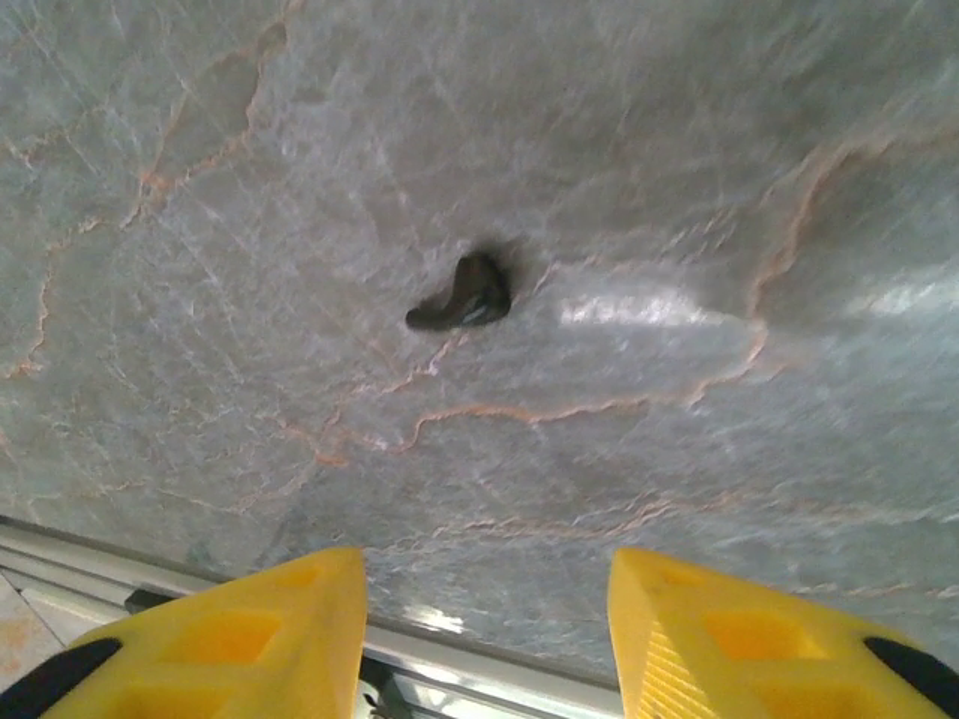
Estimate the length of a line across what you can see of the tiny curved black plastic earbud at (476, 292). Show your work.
Actual size ~ 2.1 cm
Endpoints: (440, 330), (502, 267)
Size in the image = sqrt((502 - 440)**2 + (330 - 267)**2) = 88 px
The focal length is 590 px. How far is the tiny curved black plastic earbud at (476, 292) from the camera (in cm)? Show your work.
Depth = focal length * actual size / size in the image = 590 * 2.1 / 88 = 14.1 cm
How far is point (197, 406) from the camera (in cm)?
22.1
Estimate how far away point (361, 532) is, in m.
0.218
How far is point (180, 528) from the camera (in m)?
0.286
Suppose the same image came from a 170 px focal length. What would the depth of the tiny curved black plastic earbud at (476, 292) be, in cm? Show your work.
Depth = focal length * actual size / size in the image = 170 * 2.1 / 88 = 4.1 cm
